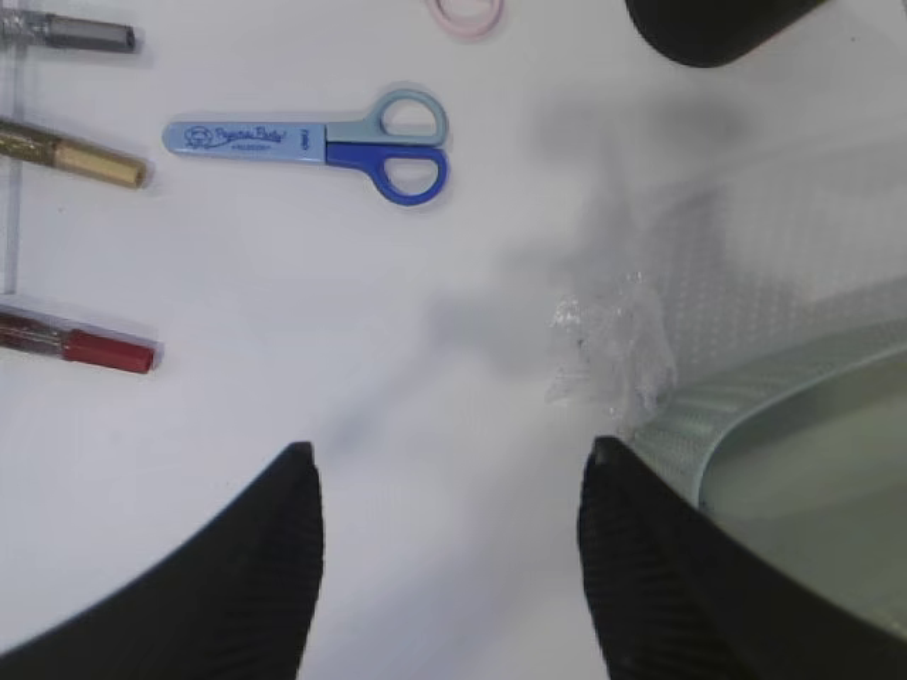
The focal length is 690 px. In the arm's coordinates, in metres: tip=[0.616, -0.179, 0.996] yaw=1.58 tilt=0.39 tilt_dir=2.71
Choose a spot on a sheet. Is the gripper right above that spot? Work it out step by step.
Sheet: pixel (612, 347)
Going straight down, the gripper lands at: (366, 334)
Error right in the picture ≈ 0.117 m
Error up in the picture ≈ -0.008 m
Picture right, in the arm's axes = (cos(yaw), sin(yaw)) = (cos(1.58), sin(1.58)) = (-0.009, 1.000)
Picture up, in the arm's axes = (-sin(yaw), cos(yaw)) = (-1.000, -0.009)
Move = error right · picture right + error up · picture up = 0.117 · (-0.009, 1.000) + (-0.008) · (-1.000, -0.009) = (0.007, 0.117) m
New position = tip + move = (0.616, -0.179) + (0.007, 0.117) = (0.623, -0.062) m
Length of the move = √(0.007² + 0.117²) = 0.117 m
Lined up (within 0.02 m)? 0.117 ≥ 0.02, so no
